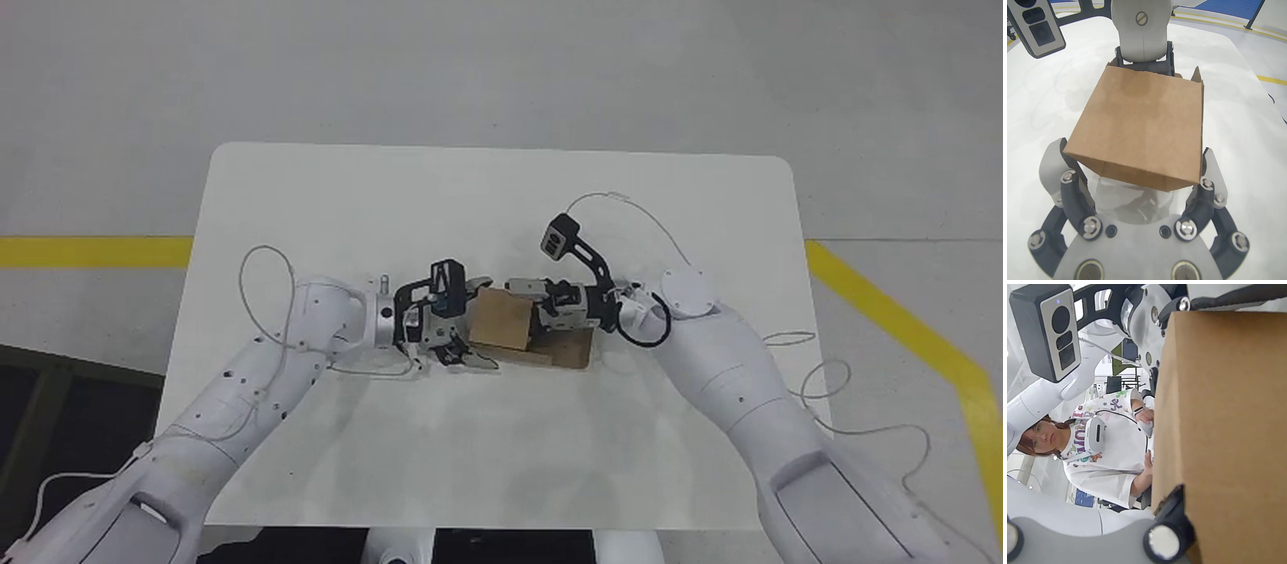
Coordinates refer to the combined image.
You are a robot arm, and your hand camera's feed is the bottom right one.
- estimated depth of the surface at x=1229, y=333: 91 millimeters.
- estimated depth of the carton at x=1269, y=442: 73 millimeters.
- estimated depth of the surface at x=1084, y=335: 297 millimeters.
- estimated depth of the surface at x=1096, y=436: 912 millimeters.
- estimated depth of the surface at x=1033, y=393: 480 millimeters.
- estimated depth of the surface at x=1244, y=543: 61 millimeters.
